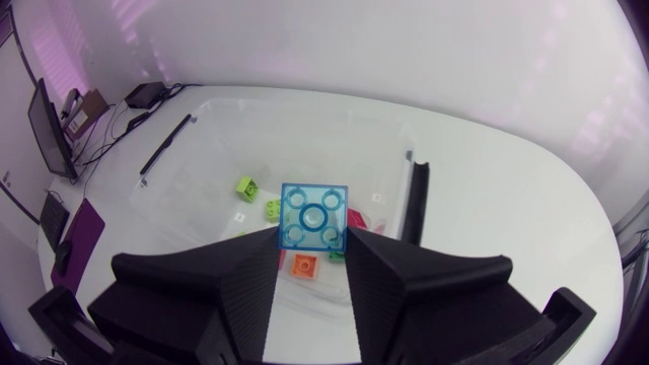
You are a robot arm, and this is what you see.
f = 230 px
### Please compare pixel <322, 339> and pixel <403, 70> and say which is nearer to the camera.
pixel <322, 339>

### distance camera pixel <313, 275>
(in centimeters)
28.6

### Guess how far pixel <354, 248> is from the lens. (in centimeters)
8.5

